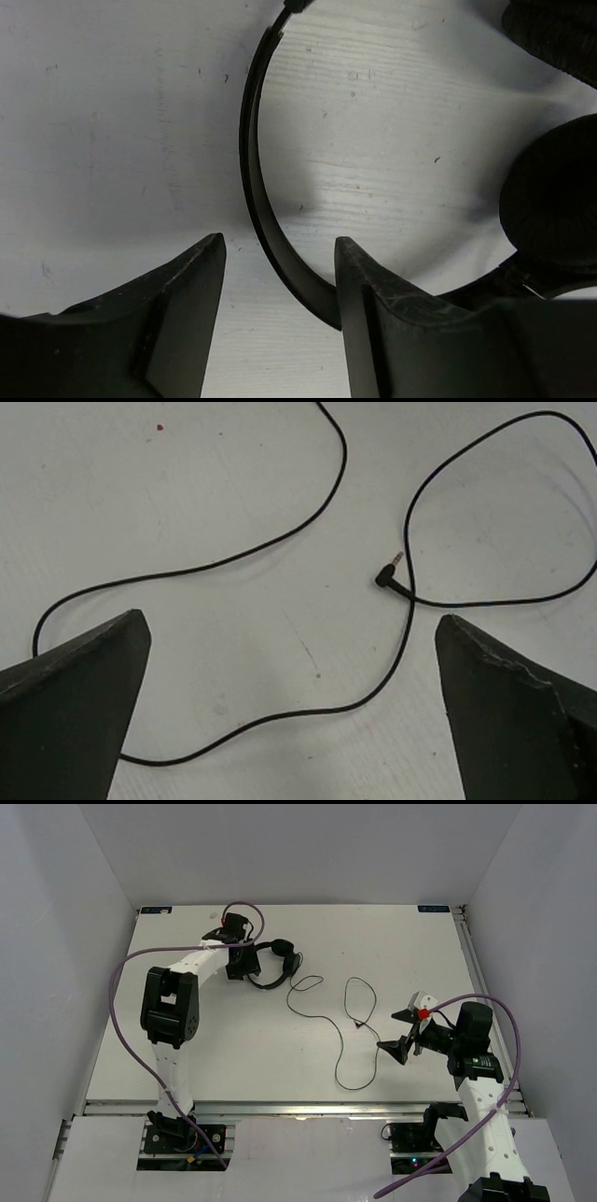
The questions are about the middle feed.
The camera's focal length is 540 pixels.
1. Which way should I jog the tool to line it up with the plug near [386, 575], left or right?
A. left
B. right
B. right
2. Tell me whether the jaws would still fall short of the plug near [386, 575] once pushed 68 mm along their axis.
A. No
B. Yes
B. Yes
